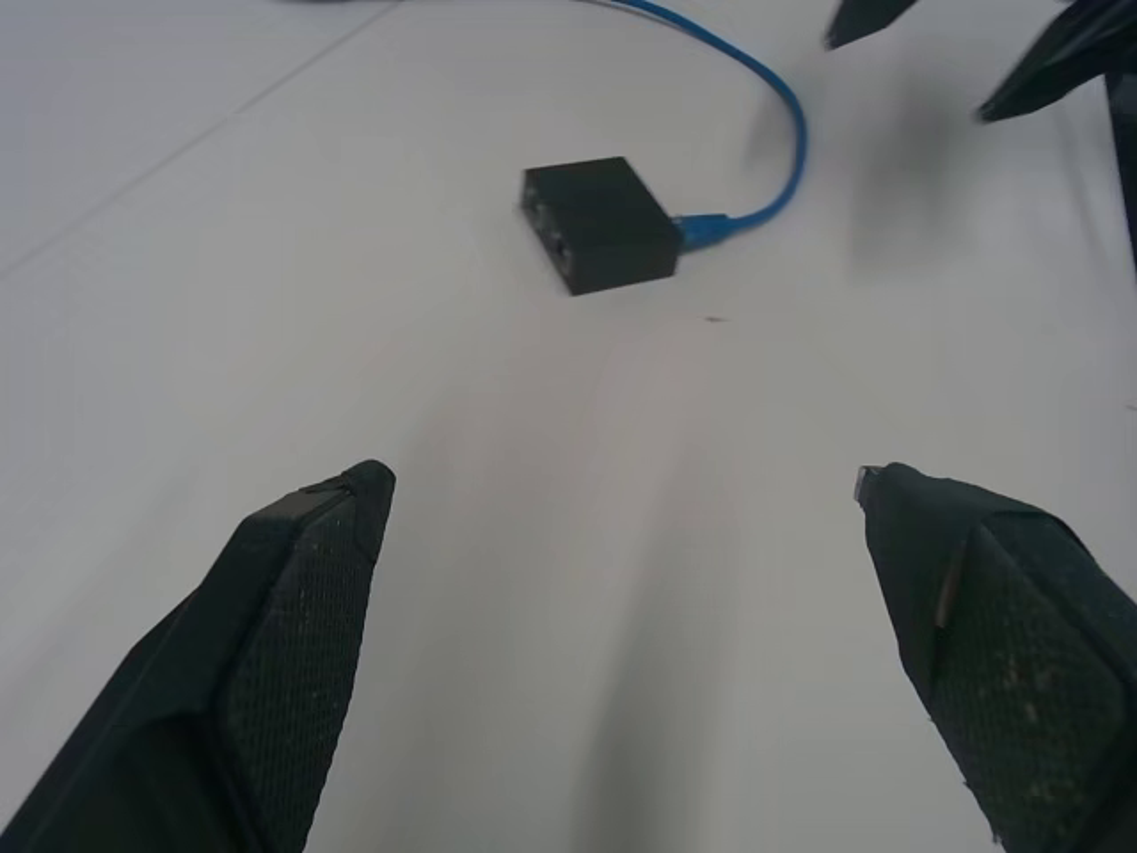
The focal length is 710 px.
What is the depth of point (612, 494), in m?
0.205
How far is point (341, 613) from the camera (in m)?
0.083
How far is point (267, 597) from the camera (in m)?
0.065
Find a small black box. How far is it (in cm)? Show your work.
Position in the image: (610, 239)
Edge pixels: (539, 234), (663, 211)
Apparent size = sqrt((663 - 539)^2 + (234 - 211)^2) = 126 px
Real size ≈ 4.6 cm
Depth = focal length * real size / apparent size = 710 * 4.6 / 126 = 25.9 cm
